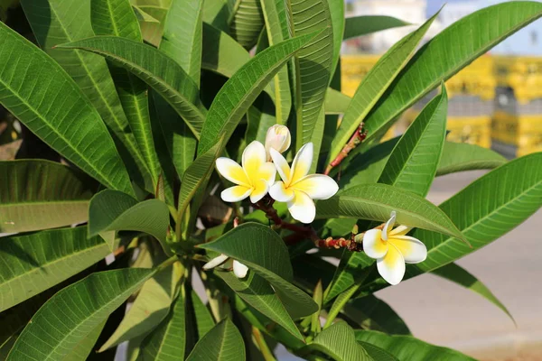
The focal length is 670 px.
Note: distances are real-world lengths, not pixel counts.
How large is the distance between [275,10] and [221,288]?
0.28 m

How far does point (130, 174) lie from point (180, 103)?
5.2 inches

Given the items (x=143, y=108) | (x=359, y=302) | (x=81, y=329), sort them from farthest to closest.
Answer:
(x=359, y=302) → (x=143, y=108) → (x=81, y=329)

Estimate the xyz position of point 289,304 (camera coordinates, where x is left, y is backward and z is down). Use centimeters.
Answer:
(-2, -56, 10)

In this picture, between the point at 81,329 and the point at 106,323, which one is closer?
the point at 81,329

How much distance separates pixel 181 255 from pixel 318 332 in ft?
0.48

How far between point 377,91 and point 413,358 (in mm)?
259

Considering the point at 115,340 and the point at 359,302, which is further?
the point at 359,302

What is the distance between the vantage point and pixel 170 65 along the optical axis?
52 centimetres

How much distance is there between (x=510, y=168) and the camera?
636 mm

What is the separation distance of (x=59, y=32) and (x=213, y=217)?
0.83 ft

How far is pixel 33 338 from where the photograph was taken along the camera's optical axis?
0.51 metres

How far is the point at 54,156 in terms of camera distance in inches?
30.4

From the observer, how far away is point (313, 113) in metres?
0.60

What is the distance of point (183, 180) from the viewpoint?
1.79 ft

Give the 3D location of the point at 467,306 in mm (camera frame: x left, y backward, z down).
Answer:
(-881, -3020, 565)

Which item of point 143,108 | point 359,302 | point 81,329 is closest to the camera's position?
point 81,329

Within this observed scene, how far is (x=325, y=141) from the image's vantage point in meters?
0.71

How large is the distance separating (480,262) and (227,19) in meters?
3.16

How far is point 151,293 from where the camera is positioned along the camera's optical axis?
611mm

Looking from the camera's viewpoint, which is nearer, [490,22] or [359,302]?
[490,22]

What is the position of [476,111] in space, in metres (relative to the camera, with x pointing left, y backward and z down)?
(-1.85, -6.07, -0.62)

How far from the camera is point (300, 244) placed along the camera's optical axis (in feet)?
2.20
